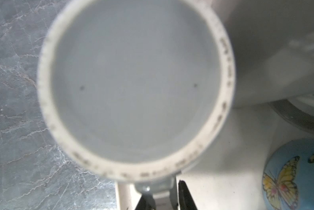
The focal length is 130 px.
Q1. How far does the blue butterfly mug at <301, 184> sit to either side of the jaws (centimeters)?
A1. Right: 9.2 centimetres.

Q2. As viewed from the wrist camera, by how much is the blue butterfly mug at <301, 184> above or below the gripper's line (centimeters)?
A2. Up: 0.6 centimetres.

